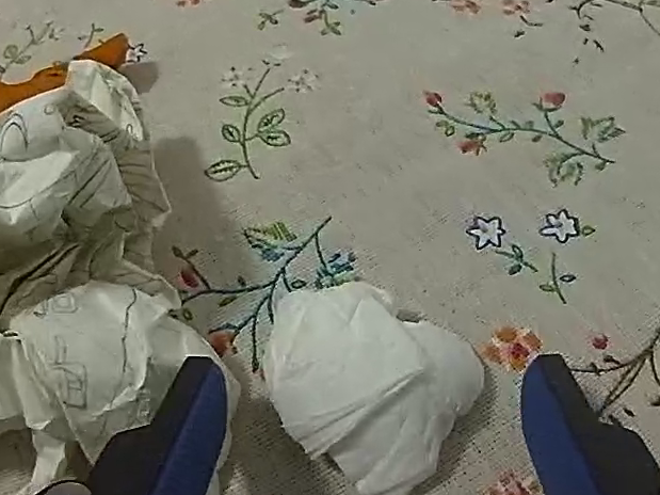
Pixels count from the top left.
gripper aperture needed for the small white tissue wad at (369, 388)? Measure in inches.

1.5 in

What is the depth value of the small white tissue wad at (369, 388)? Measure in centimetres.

11.4 cm

